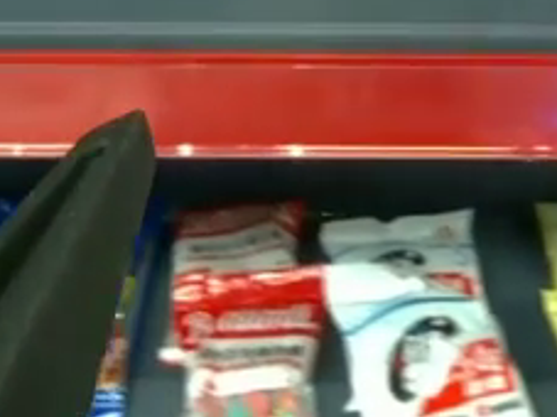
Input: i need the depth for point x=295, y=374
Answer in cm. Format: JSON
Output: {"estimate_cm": 62.8}
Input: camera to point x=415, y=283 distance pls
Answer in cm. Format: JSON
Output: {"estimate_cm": 62.0}
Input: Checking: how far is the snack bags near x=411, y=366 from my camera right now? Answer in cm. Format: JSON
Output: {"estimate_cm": 59.5}
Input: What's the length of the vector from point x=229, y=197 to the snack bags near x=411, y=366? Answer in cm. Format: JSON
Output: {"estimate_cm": 25.5}
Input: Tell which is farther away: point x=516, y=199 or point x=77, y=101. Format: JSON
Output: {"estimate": "point x=516, y=199"}
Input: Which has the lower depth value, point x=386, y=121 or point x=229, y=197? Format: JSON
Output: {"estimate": "point x=386, y=121"}
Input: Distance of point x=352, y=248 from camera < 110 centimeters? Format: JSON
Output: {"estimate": true}
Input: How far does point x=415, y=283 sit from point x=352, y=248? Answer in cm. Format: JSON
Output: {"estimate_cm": 9.6}
